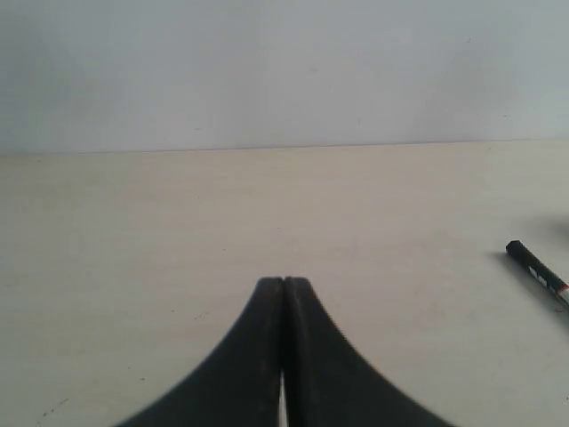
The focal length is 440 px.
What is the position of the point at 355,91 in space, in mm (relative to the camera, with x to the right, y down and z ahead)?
(111, -157, 672)

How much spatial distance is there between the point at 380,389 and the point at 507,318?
371mm

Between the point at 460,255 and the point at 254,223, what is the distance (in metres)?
0.226

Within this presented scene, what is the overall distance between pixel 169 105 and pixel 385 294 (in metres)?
0.419

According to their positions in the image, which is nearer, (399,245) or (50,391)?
(50,391)

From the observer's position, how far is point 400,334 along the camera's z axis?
1.202ft

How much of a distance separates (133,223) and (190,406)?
1.545 feet

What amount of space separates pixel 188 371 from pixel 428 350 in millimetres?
189

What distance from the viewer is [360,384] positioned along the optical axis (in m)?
0.070

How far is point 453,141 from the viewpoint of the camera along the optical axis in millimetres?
740

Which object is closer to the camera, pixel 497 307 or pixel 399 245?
pixel 497 307

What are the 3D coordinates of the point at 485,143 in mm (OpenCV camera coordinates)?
(338, -84, 735)

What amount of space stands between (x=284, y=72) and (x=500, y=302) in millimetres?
416

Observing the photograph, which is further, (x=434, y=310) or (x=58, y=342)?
(x=434, y=310)

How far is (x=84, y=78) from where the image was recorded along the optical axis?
613 millimetres

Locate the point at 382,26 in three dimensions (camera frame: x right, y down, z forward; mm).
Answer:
(142, -238, 627)

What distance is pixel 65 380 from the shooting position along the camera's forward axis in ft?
1.064

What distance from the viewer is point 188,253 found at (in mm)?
457

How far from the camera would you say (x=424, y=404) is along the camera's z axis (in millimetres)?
311

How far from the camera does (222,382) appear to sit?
69mm

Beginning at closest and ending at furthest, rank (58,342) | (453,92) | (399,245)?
(58,342) → (399,245) → (453,92)

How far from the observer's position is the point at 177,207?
0.538m

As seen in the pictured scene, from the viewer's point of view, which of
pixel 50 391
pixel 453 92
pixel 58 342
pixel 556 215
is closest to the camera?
pixel 50 391
